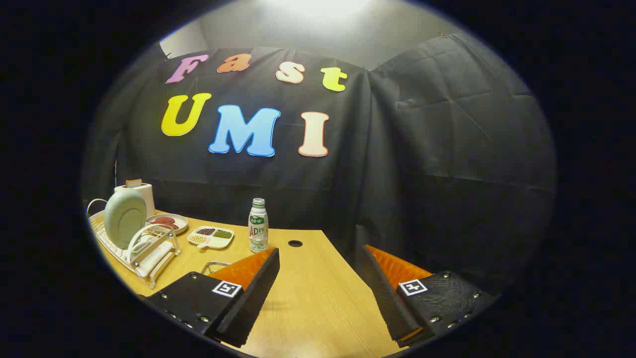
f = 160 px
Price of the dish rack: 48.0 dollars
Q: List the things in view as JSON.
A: ["bottle", "wooden table", "divided dish", "plate", "dish rack", "black curtain", "colourful letters", "gripper fingers"]
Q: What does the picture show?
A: A two-fingered gripper faces a wooden table with a bottle, dishes and a rack, in front of a black curtain with colourful letters on it.
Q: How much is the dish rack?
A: The dish rack costs 48.0 dollars.
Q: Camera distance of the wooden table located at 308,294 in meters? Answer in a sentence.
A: I'd say 0.276 metres.
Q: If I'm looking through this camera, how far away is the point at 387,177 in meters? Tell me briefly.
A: Close to 0.780 metres.
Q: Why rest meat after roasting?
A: Resting lets the juices settle back through the meat, so less runs out when it is cut.
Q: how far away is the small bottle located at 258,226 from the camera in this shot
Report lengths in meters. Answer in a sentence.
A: I'd estimate 0.435 metres.
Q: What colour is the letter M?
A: Light blue.
